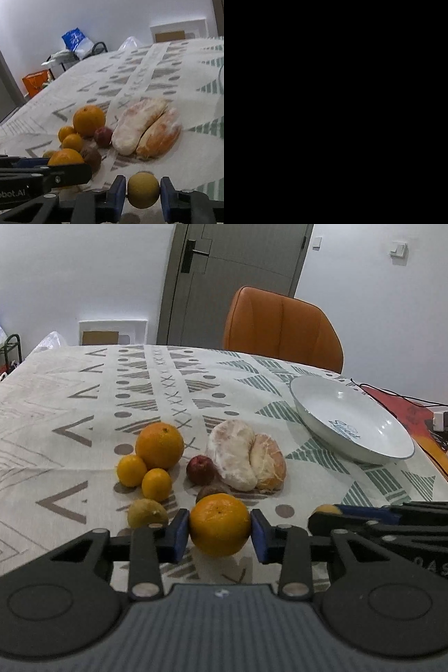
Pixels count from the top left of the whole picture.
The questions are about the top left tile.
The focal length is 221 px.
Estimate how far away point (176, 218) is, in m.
0.093
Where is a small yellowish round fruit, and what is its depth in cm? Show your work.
Position in the image: (142, 189)
Opposite edges: (143, 172), (143, 209)
Span in the image = 209 − 172 = 37 px
Actual span ≈ 2.2 cm
Depth = focal length × actual span / span in the image = 221 × 2.2 / 37 = 13.1 cm
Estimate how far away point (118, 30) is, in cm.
176.6
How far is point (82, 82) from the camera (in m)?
0.444
